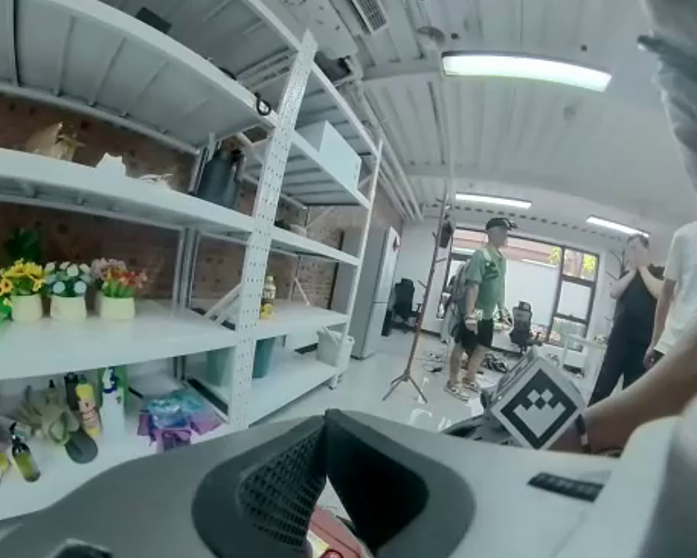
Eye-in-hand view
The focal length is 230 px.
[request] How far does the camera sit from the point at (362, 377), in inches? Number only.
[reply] 81.1
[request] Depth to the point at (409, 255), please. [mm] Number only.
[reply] 5246
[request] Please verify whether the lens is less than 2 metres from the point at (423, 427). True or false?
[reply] true
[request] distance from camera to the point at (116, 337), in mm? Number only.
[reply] 453
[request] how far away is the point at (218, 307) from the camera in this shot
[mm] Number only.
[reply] 861
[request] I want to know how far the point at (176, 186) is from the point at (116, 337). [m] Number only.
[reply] 0.910
